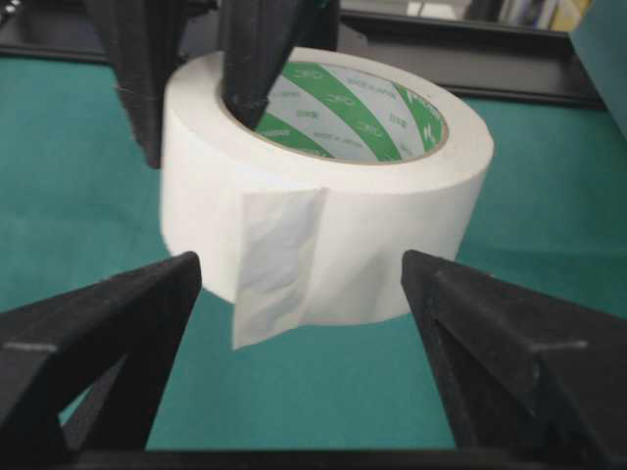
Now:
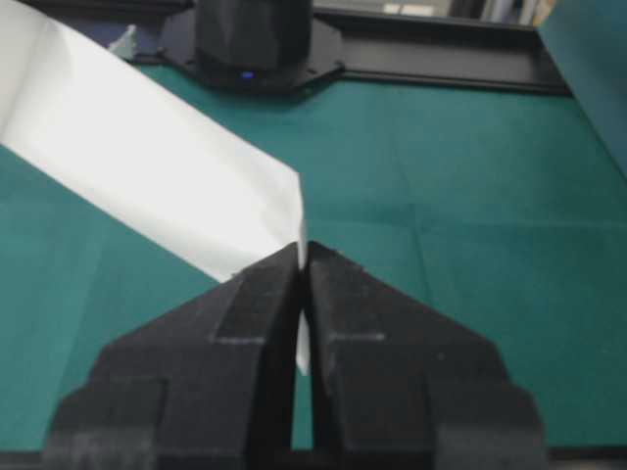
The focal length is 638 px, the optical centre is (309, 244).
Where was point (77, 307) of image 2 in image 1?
hidden
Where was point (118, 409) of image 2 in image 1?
on the gripper
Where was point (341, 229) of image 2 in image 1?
hidden
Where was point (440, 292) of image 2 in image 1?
hidden
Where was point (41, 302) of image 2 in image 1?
hidden
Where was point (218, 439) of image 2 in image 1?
on the gripper
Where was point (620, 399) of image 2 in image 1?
out of view
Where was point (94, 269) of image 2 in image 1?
hidden
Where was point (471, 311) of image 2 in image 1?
hidden
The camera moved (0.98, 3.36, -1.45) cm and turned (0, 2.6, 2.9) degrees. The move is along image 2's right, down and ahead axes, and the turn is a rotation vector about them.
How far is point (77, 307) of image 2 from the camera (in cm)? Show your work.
Match in image 1: hidden, so can't triangulate
Depth by eye ≈ 28.8 cm
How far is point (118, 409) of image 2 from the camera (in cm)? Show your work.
Match in image 1: it moves with the camera, so can't triangulate
Depth by eye ≈ 6.8 cm
